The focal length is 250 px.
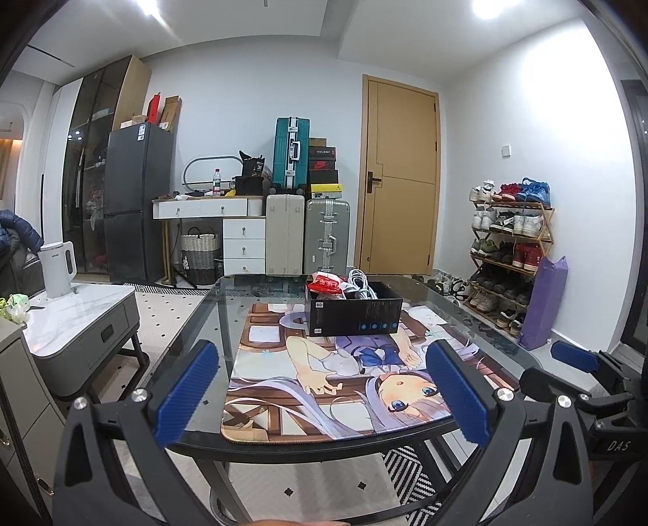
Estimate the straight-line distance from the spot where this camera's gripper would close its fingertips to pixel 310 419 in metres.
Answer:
0.185

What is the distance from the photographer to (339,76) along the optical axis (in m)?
2.035

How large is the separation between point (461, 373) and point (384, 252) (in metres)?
2.596

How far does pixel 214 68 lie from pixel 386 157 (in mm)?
2133

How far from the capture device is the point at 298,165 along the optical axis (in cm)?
184.9

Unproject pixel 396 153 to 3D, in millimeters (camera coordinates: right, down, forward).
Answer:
(779, -1211, 2335)

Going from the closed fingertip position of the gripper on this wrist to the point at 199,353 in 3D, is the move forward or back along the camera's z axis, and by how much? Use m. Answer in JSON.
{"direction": "back", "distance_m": 0.038}

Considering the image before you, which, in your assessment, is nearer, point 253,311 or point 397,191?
point 253,311

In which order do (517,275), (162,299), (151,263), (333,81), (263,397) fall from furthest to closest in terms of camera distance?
(333,81), (151,263), (162,299), (517,275), (263,397)

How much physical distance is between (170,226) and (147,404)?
245.6 cm

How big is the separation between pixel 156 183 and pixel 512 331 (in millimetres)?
3051

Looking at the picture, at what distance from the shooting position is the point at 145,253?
1.748 m

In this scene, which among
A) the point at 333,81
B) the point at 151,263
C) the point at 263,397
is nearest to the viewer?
the point at 263,397

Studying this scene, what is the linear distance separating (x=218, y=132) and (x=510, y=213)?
2630 mm

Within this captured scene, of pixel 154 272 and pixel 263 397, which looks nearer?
pixel 263 397

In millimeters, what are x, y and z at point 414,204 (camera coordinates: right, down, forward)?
(994, -695, 2501)

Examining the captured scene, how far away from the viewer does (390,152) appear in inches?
91.47

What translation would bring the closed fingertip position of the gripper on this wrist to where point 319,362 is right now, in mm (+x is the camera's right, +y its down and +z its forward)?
(-5, 112, 241)

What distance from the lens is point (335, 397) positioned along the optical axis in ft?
0.957

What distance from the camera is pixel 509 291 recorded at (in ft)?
4.393

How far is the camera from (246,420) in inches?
9.35

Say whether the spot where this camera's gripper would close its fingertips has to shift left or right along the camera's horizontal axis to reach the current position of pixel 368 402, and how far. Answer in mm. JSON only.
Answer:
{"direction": "right", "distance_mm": 59}

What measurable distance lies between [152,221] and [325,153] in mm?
1637

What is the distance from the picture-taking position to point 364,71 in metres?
2.044

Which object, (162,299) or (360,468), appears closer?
(360,468)

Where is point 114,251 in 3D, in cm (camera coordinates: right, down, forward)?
(-192.4, -15.7, 170.3)

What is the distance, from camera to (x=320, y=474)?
1.690 feet
